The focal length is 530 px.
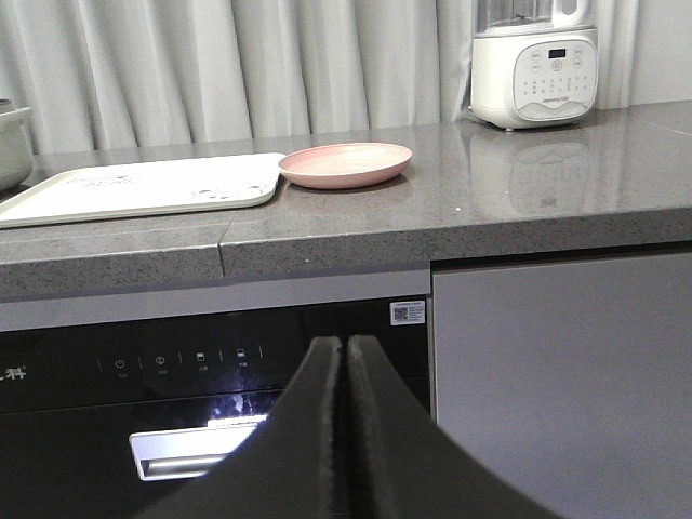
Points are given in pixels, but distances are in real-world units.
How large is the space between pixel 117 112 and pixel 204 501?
1224 millimetres

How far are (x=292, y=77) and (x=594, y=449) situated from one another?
85.9 centimetres

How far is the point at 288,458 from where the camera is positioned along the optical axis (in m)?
0.071

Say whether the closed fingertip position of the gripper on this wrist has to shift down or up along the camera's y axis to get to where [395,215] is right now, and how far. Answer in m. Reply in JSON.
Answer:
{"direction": "up", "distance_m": 0.062}

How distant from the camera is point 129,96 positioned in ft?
3.796

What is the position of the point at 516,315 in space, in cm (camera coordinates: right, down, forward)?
(19.7, 8.3, 62.1)

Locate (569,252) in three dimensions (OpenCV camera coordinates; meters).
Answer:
(0.248, 0.010, 0.598)

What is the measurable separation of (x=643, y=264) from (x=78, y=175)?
84.3cm

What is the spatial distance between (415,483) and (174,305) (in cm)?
58.1

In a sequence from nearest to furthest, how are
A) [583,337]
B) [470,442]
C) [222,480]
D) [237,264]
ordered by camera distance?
[222,480]
[237,264]
[583,337]
[470,442]

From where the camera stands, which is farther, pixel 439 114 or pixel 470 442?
pixel 439 114

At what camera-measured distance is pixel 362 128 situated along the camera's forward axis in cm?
116.9

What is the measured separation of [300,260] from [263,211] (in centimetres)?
11.8

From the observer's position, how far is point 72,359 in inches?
25.05

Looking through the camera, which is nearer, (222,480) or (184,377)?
(222,480)

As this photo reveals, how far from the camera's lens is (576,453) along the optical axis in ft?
2.297

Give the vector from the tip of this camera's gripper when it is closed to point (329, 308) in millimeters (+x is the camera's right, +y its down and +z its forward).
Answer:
(-18, 45, 499)

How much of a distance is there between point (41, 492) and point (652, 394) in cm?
78.8

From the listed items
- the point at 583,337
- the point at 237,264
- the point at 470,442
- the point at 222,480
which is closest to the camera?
the point at 222,480

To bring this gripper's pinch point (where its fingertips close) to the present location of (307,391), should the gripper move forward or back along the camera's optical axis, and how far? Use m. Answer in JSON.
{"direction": "back", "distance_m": 0.029}

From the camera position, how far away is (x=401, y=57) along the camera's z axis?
1.129 metres

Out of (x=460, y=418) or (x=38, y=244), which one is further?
(x=460, y=418)

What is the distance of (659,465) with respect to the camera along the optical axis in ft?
2.329

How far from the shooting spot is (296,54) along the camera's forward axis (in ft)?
3.630

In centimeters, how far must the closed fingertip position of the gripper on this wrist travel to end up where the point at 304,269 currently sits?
46.6

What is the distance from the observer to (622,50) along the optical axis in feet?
3.619

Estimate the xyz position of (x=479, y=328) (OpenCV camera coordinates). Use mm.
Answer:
(157, 99, 627)
